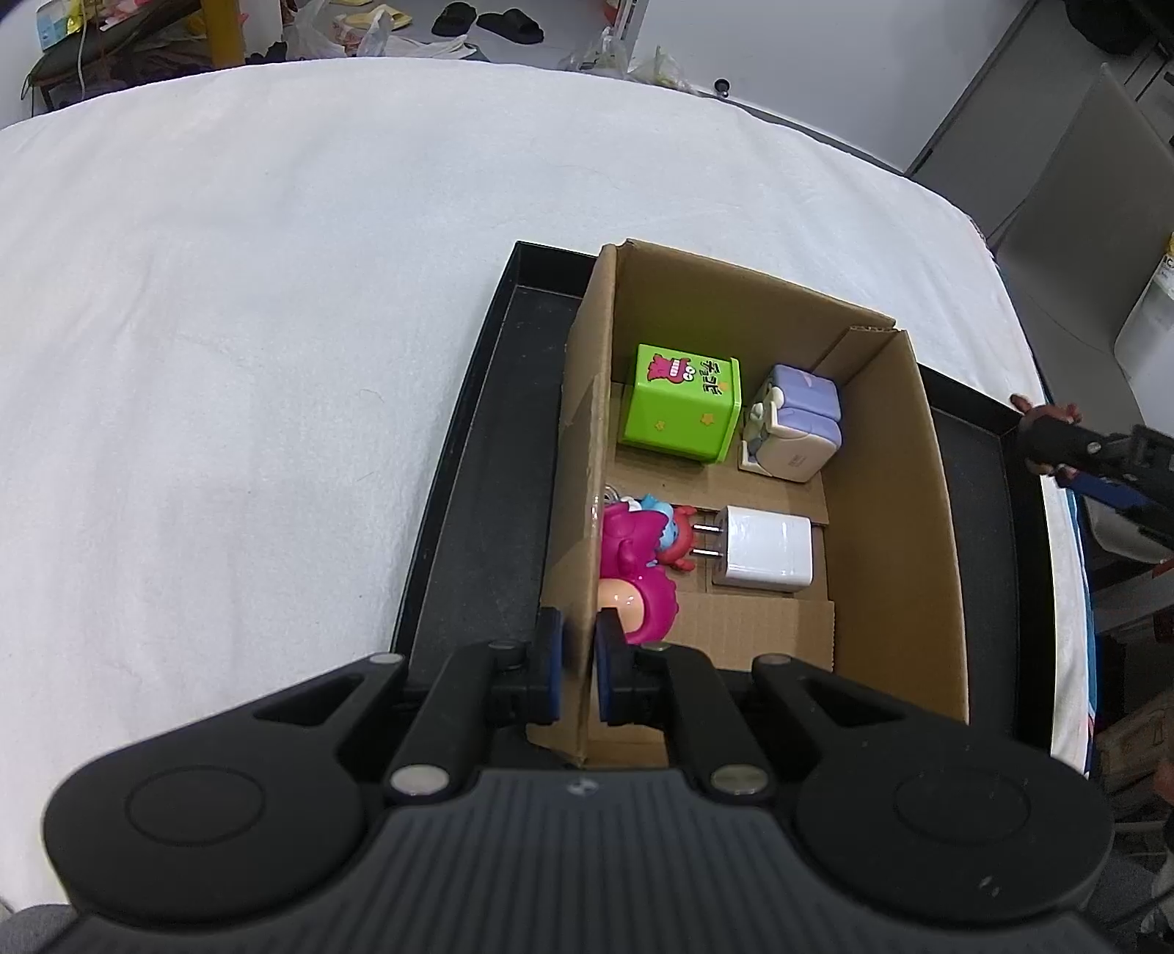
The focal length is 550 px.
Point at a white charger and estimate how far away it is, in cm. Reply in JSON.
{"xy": [764, 551], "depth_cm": 25.2}
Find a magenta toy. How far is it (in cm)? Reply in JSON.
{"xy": [637, 588], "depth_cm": 20.8}
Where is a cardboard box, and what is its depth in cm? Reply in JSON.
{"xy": [878, 617], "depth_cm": 22.5}
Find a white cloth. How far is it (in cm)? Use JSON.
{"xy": [250, 269], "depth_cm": 28.8}
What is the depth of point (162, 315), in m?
0.264
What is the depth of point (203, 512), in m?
0.229
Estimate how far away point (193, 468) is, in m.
0.236
